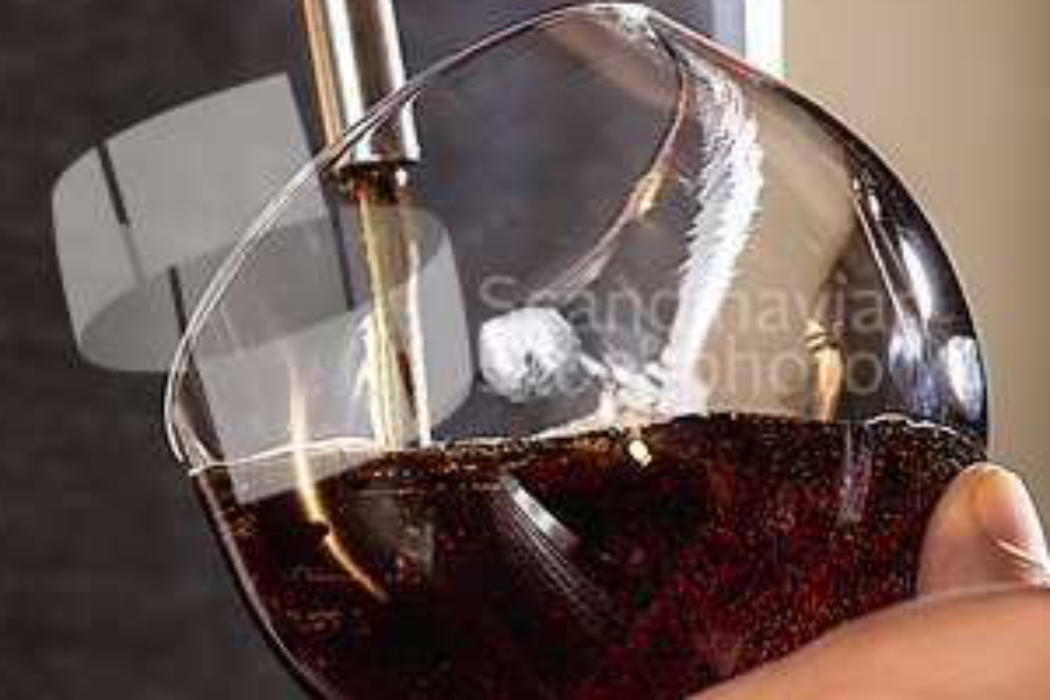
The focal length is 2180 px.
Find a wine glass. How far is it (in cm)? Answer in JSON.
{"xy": [568, 393], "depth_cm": 24.3}
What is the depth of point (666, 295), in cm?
24.7
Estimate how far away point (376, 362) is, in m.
0.247
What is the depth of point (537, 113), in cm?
25.6
